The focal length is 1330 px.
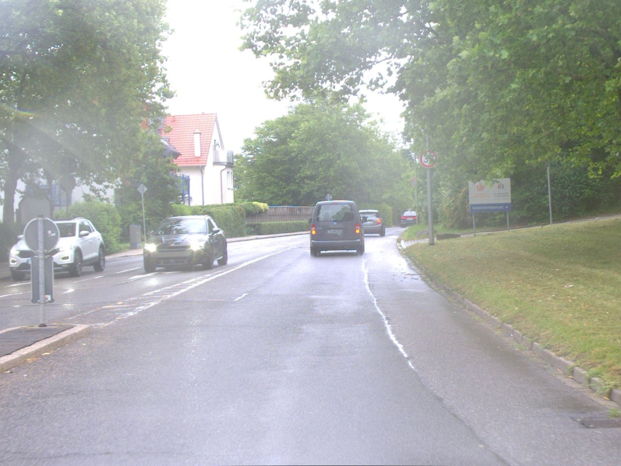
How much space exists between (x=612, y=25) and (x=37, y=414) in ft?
57.7

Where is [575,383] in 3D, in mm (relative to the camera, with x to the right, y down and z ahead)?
(2349, 1327, 11761)

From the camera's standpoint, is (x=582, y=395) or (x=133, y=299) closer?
(x=582, y=395)

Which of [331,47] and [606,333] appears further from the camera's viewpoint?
[331,47]

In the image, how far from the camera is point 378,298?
23062mm

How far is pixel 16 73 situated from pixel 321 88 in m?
16.4

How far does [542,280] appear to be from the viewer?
22559mm

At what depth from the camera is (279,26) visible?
29064mm

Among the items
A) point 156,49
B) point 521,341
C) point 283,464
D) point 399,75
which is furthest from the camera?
point 156,49

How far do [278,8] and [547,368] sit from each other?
17221mm

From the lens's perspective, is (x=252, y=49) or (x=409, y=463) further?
(x=252, y=49)

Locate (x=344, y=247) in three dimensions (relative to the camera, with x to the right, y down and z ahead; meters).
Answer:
(1.11, 0.49, 43.23)

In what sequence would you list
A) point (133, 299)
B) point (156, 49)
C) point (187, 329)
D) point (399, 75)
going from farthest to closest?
point (156, 49) > point (399, 75) > point (133, 299) > point (187, 329)

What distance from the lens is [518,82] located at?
23.3 metres

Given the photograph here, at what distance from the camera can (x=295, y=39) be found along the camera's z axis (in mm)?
29341

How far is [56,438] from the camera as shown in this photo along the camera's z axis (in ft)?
28.6

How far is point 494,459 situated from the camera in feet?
27.2

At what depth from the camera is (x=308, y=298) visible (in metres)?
23.1

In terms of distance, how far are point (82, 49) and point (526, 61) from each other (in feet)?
71.8

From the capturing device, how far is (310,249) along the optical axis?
142ft

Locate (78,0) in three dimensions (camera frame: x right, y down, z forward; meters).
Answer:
(-6.18, -6.17, 35.55)

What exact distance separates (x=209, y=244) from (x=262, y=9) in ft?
26.1

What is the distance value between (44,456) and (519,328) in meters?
9.22
